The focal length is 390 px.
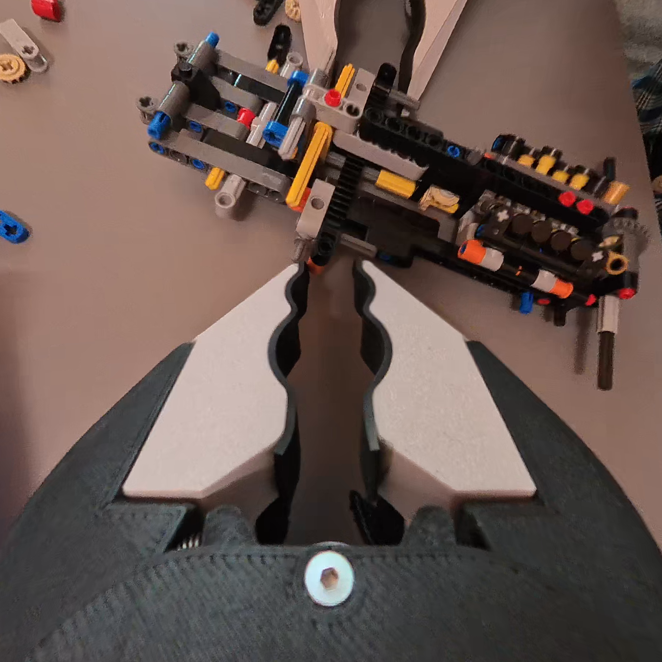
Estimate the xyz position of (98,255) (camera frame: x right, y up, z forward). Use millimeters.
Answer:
(-91, 30, 153)

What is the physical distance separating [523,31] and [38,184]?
0.846 ft

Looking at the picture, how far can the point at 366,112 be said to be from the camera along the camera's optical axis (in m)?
0.139

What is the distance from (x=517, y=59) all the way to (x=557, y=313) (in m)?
0.145

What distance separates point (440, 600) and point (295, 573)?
1.8 centimetres

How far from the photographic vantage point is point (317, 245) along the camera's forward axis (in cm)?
14.4

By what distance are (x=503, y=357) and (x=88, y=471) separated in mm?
157

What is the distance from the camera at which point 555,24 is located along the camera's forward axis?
0.710 ft

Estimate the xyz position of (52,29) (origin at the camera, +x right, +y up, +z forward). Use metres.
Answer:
(-0.124, 0.135, 0.167)

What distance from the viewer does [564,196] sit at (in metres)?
0.149

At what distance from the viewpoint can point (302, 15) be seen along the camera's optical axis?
0.507 feet

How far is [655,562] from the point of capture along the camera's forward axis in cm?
5.7

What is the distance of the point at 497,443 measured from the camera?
72 millimetres

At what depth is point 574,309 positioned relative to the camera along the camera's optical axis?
183mm

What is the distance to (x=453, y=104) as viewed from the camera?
0.637 ft

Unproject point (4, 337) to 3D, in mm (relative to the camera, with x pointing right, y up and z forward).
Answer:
(-118, -1, 143)

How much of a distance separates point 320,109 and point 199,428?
0.120 m

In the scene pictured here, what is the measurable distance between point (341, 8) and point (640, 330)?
219mm
